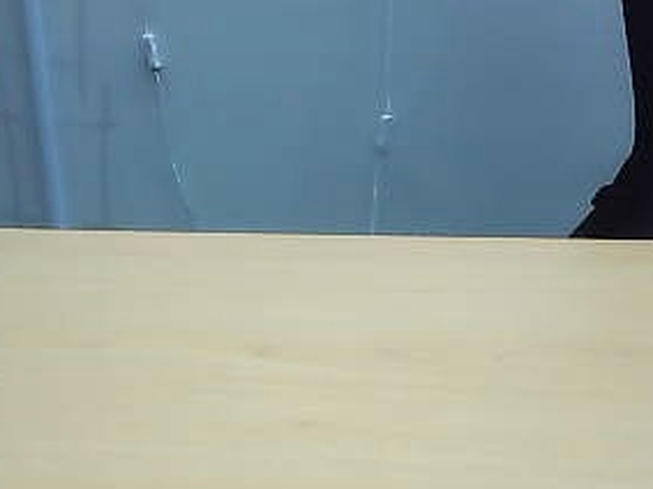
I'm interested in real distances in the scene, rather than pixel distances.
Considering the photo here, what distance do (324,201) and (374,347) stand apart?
4.726 feet

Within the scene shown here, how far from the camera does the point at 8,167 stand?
1.969 m

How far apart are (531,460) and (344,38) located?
1.513 m

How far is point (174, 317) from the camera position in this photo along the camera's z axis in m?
0.622

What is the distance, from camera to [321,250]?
736 millimetres

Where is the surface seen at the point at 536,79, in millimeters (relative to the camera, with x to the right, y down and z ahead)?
(378, -294, 1934)

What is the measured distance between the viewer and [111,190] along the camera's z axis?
79.22 inches

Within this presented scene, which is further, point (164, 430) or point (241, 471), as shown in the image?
point (164, 430)

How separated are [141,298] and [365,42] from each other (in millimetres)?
1333

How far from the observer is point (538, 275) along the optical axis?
696 mm

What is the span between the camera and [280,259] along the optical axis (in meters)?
0.720

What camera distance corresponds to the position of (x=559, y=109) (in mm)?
1953

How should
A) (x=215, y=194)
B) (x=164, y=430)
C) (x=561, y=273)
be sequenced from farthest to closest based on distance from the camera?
(x=215, y=194), (x=561, y=273), (x=164, y=430)

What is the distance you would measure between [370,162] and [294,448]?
1.533m

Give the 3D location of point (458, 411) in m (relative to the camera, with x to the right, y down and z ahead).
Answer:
(0.065, 0.082, 0.513)

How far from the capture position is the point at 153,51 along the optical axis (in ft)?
6.300

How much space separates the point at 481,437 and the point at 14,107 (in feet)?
5.288

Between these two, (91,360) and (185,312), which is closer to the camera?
(91,360)

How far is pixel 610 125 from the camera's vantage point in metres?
1.966

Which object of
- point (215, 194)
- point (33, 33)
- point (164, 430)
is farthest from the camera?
point (215, 194)

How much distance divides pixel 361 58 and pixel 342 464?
1.518 meters

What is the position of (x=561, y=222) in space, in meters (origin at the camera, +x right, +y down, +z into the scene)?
(0.452, -0.041, 2.034)

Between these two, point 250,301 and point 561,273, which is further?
point 561,273
